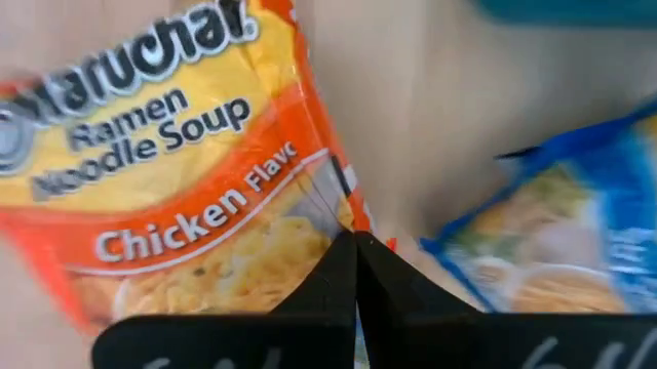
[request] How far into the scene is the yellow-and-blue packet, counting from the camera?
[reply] 12.6 cm
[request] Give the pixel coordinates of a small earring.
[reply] This image doesn't seem to have a small earring in it.
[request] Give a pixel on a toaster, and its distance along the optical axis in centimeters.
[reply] I don't see a toaster.
